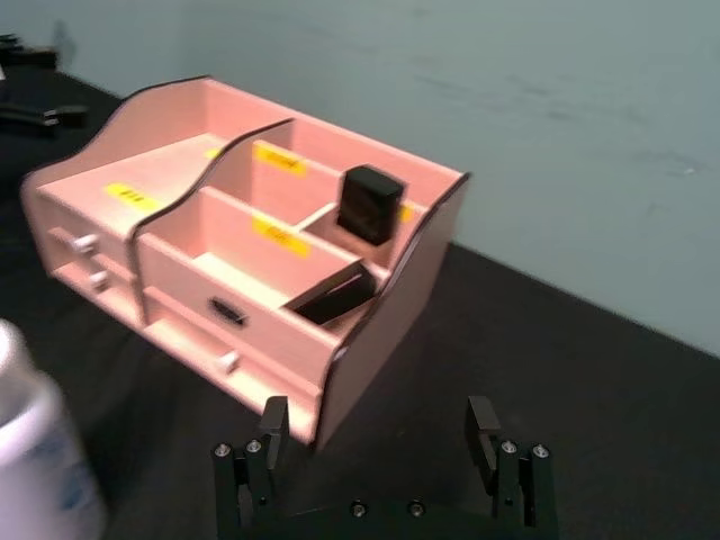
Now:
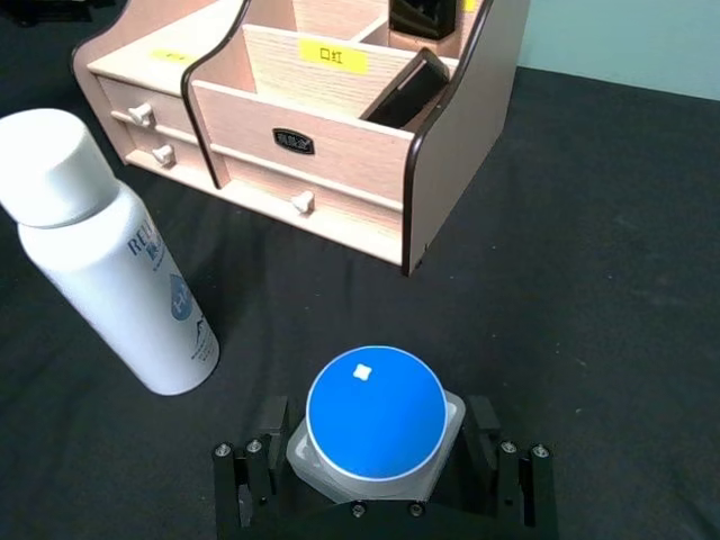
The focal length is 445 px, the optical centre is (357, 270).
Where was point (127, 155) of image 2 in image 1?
[56, 269]
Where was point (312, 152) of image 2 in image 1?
[242, 325]
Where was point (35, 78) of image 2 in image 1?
out of view
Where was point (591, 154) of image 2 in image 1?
[497, 344]
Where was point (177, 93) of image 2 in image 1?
[124, 236]
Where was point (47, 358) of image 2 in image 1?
out of view
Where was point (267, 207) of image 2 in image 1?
[190, 356]
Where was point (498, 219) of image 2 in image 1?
[409, 403]
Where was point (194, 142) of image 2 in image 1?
[129, 279]
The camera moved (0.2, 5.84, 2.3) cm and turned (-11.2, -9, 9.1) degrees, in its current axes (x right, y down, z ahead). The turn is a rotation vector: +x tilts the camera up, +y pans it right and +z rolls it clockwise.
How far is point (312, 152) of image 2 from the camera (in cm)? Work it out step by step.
In image 1: (242, 325)
Lens distortion: small
With the camera's turn undone = (242, 325) rotated by (11.2, 9, -9.1) degrees = (318, 249)
Shift in y = 249 - 152 = 97 px
Pixels from centre = 249 - 270 = -21 px
Depth = (focal length * move down - pixels from centre * move ahead) / shift = (445 * 5.84 - (-21) * 2.3) / 97 = (2598.8 - (-48.3)) / 97 = 2647.1 / 97 = 27.3 cm
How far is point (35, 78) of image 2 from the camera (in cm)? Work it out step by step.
In image 1: out of view, so can't triangulate
Depth by eye ≈ 51.3 cm
